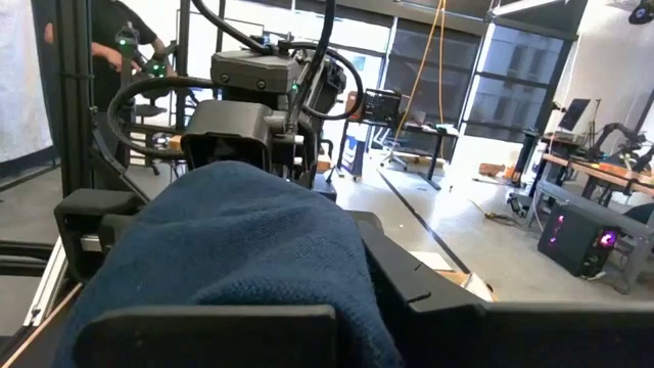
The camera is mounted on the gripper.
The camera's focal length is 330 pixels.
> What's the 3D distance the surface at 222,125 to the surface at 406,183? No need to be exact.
~4.6 meters
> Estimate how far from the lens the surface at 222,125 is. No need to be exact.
~0.2 meters
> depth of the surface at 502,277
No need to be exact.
~2.6 meters
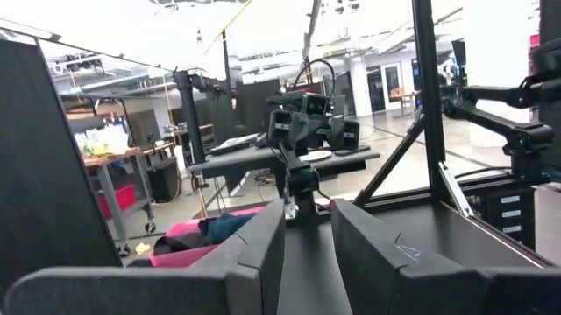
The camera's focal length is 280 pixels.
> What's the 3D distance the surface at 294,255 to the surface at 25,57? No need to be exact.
~1.8 meters
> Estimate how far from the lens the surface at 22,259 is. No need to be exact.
~1.3 meters
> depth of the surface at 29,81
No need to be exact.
~1.5 meters
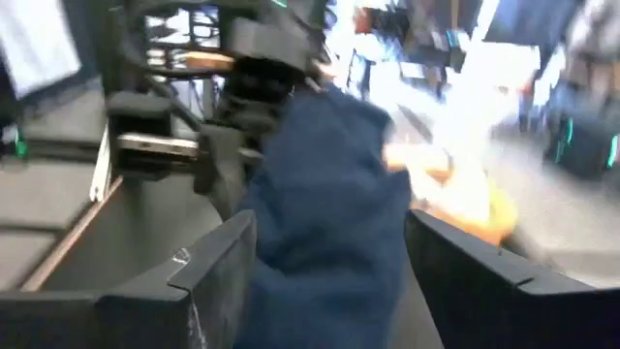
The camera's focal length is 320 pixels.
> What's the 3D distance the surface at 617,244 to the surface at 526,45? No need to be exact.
~2.6 meters
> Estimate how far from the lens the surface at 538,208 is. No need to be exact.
~2.3 meters
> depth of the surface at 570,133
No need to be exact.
~2.8 meters
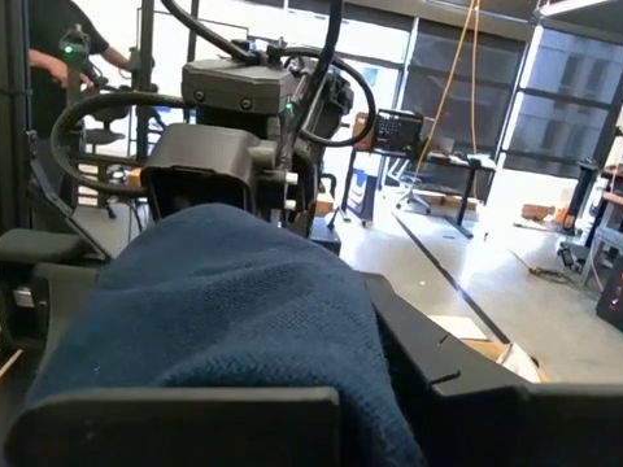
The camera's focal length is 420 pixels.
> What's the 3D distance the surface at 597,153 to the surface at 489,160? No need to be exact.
~1.5 meters
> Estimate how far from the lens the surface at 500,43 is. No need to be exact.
~4.5 meters
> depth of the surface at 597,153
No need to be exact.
~4.8 meters
